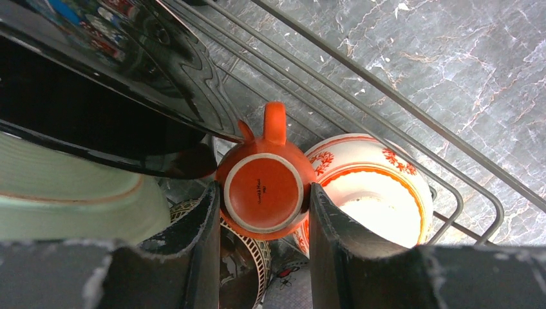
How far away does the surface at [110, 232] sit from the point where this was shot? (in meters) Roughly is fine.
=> 0.14 m
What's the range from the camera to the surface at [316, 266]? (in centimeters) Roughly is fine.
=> 10 cm
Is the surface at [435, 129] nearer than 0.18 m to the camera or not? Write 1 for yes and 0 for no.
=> 0
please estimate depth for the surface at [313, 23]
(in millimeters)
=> 231 mm
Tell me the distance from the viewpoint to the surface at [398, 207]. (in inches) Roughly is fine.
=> 7 in
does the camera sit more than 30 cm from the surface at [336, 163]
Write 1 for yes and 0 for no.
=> 0
